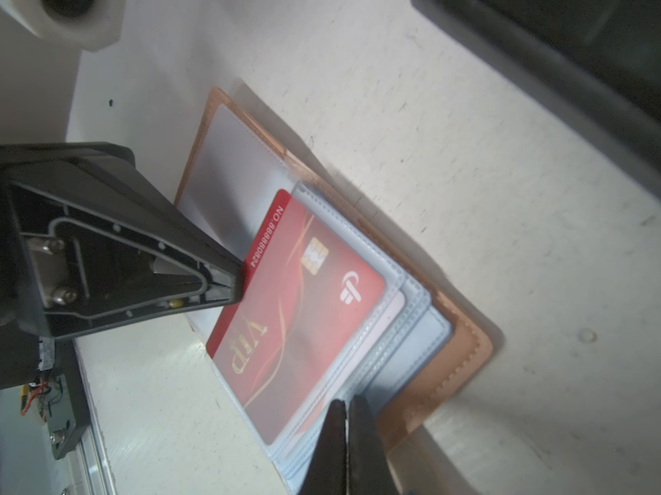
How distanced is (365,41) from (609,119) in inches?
3.05

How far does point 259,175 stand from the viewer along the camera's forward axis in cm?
12.1

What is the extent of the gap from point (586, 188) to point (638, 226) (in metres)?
0.013

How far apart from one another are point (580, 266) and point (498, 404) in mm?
42

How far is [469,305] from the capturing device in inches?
3.39

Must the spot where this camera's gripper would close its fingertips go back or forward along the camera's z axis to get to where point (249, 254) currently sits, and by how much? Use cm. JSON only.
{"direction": "forward", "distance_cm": 2.3}

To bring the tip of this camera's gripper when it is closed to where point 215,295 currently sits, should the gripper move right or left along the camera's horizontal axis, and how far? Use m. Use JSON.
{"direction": "left", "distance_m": 0.048}

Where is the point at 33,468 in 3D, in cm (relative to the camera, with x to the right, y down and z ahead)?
(-31.6, 21.8, 27.7)

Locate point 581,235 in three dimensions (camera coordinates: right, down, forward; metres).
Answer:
(0.064, -0.003, 0.073)

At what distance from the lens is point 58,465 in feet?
0.809

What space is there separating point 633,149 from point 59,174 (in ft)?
0.579

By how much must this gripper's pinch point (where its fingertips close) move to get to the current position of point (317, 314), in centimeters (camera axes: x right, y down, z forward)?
(-0.2, -3.1, 0.5)

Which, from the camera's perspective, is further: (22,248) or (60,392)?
(60,392)

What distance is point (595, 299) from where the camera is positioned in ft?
0.234

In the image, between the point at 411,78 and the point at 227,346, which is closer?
the point at 411,78

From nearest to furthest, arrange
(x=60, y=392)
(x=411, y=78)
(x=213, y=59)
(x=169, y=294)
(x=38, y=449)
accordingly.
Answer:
(x=411, y=78) → (x=169, y=294) → (x=213, y=59) → (x=60, y=392) → (x=38, y=449)

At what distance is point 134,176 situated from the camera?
122 millimetres

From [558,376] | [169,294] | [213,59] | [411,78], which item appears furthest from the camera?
[213,59]

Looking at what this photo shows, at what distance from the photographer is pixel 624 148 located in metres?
0.070

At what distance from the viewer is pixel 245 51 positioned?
5.47 inches

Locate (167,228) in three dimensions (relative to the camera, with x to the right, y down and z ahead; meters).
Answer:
(-0.068, -0.007, 0.113)

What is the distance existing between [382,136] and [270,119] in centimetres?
5.7

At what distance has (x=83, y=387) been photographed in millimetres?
230

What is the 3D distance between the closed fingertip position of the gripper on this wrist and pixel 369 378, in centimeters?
2.0

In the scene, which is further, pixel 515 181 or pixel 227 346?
pixel 227 346

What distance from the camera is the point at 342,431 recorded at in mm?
77
